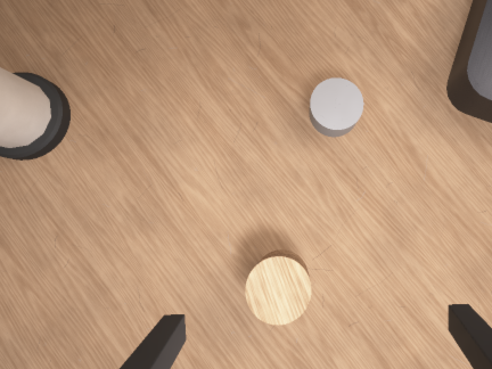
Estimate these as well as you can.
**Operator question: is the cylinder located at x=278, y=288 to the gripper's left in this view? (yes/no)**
yes

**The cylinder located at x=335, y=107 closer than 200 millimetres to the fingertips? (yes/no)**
no

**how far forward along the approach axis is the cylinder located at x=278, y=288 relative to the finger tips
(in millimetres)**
Roughly 222 millimetres ahead of the tips.

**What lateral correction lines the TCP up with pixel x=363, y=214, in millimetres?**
About 54 millimetres right, I think.

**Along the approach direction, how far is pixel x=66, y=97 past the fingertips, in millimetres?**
Around 339 millimetres to go.

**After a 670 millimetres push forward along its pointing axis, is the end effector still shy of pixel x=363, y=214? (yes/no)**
no

